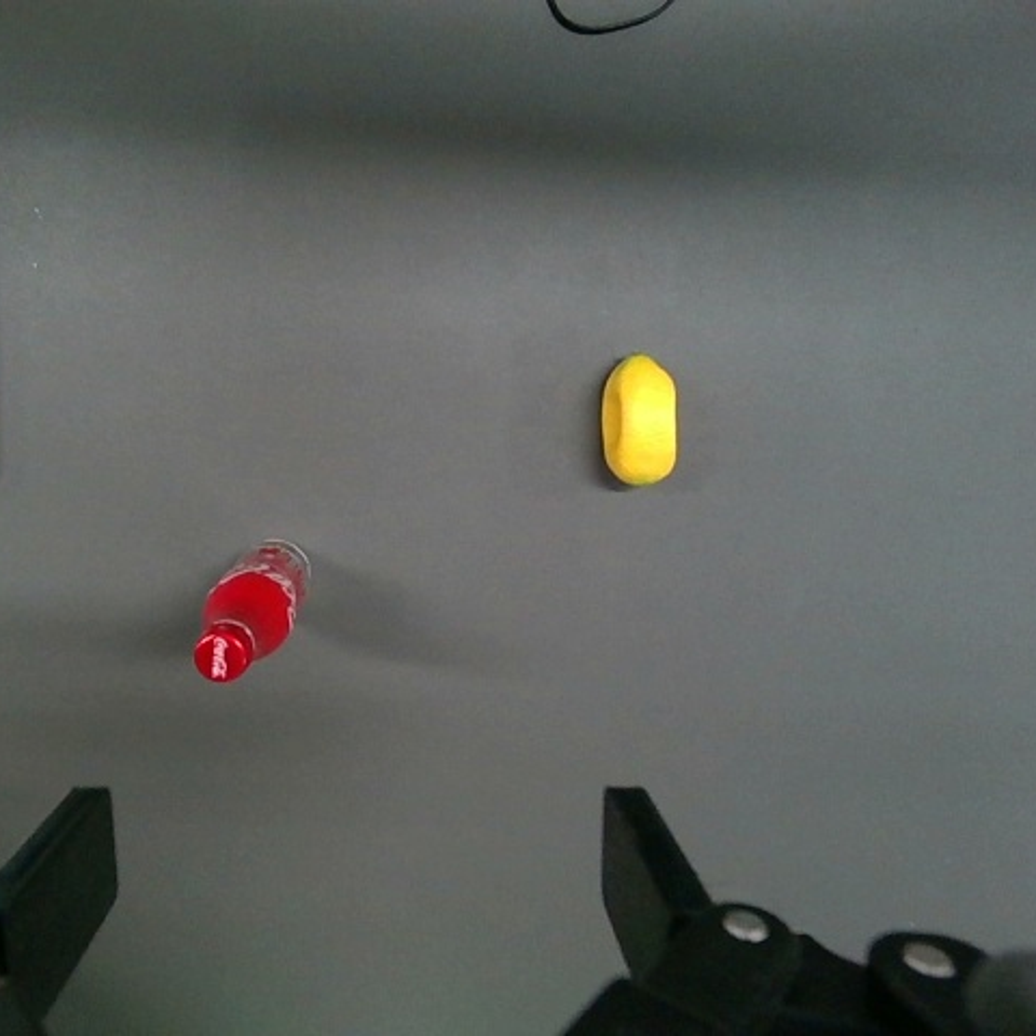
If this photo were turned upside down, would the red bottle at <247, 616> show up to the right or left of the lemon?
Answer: right
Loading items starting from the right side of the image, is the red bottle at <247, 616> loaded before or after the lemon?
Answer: after
